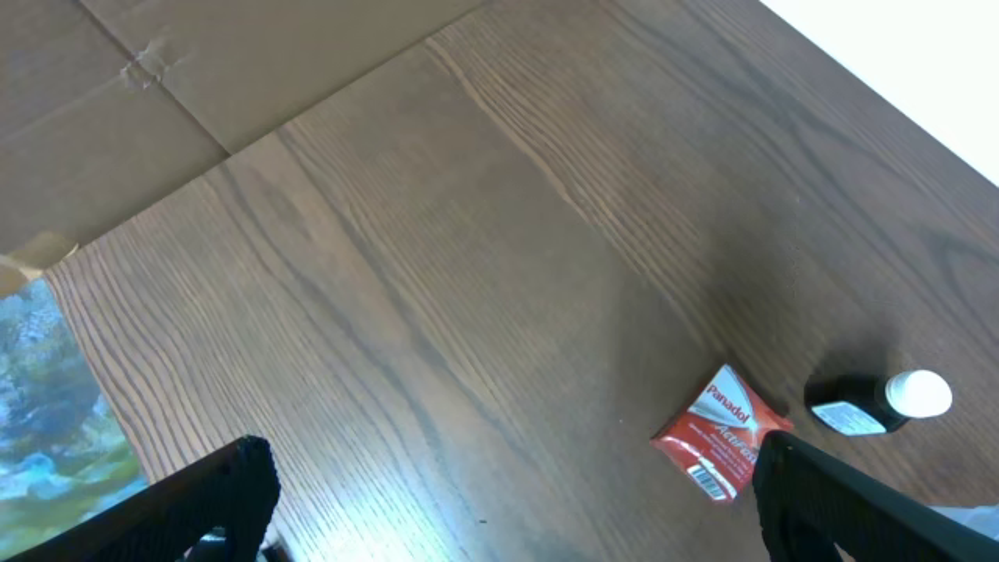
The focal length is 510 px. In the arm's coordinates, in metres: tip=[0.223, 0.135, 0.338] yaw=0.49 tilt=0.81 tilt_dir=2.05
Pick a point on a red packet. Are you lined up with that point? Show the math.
Red packet: at (712, 437)
Where the gripper would land if lowered vertically: (495, 467)
Offset right in the picture ≈ 0.170 m
Offset up in the picture ≈ 0.021 m
Picture right, in the arm's axes = (cos(yaw), sin(yaw)) = (cos(0.49), sin(0.49)) = (0.882, 0.471)
Picture up, in the arm's axes = (-sin(yaw), cos(yaw)) = (-0.471, 0.882)
Move = offset right × picture right + offset up × picture up = 0.170 × (0.882, 0.471) + 0.021 × (-0.471, 0.882) = (0.140, 0.099) m
New position = tip + move = (0.223, 0.135) + (0.140, 0.099) = (0.363, 0.234) m
Distance to move = √(0.140² + 0.099²) = 0.171 m
Lined up (within 0.02 m)? 0.171 ≥ 0.02, so no
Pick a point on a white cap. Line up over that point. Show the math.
White cap: at (917, 389)
Where the gripper would land if lowered vertically: (495, 467)
Offset right in the picture ≈ 0.280 m
Offset up in the picture ≈ 0.049 m
Picture right, in the arm's axes = (cos(yaw), sin(yaw)) = (cos(0.49), sin(0.49)) = (0.882, 0.471)
Picture up, in the arm's axes = (-sin(yaw), cos(yaw)) = (-0.471, 0.882)
Move = offset right × picture right + offset up × picture up = 0.280 × (0.882, 0.471) + 0.049 × (-0.471, 0.882) = (0.224, 0.175) m
New position = tip + move = (0.223, 0.135) + (0.224, 0.175) = (0.447, 0.310) m
Distance to move = √(0.224² + 0.175²) = 0.284 m
Lined up to begin with (within 0.02 m)? 0.284 ≥ 0.02, so no
